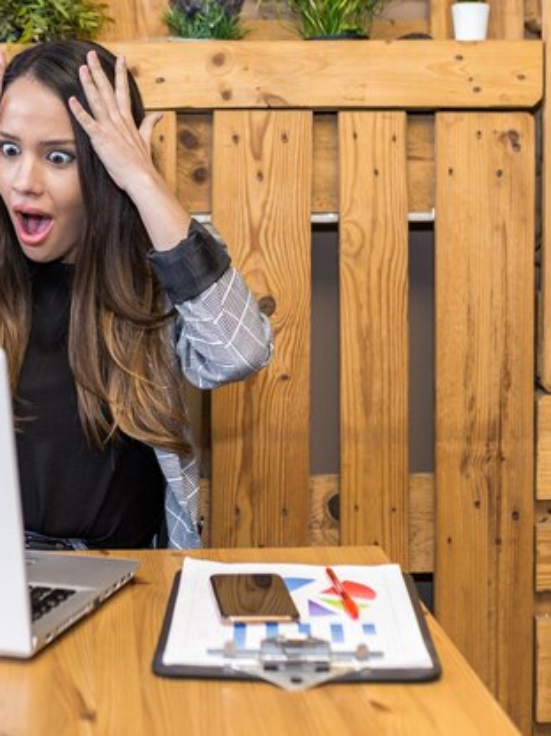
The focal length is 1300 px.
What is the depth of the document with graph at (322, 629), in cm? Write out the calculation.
Endpoints: (153, 658), (441, 667)
Actual size: about 27.2 cm
Size in the image = sqrt((441 - 153)^2 + (667 - 658)^2) = 288 px
Distance = focal length * actual size / size in the image = 1300 * 27.2 / 288 = 122.8 cm
